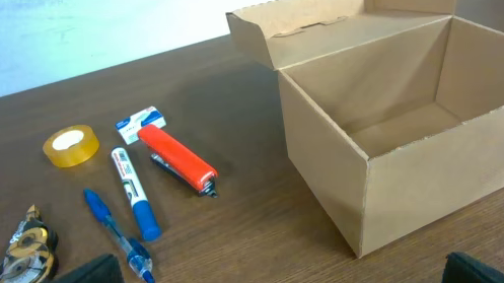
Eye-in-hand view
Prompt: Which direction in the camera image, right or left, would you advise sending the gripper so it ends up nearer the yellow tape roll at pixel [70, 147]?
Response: left

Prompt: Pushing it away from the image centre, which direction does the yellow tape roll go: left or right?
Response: left

